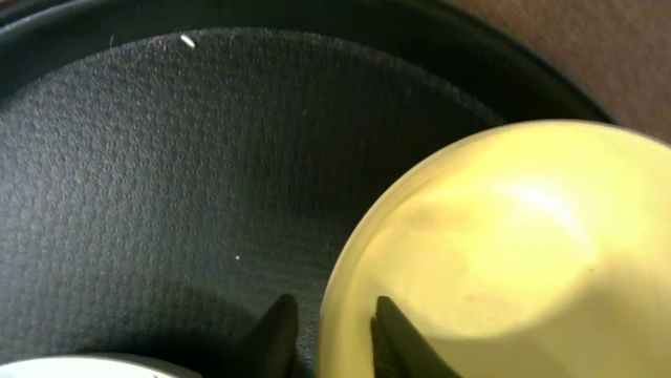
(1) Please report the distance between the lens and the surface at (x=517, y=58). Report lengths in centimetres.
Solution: approximately 11.8 cm
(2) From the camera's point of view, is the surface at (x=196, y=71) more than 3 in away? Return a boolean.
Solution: true
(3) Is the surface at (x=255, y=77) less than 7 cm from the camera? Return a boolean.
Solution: false
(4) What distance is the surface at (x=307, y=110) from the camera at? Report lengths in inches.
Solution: approximately 5.3 in
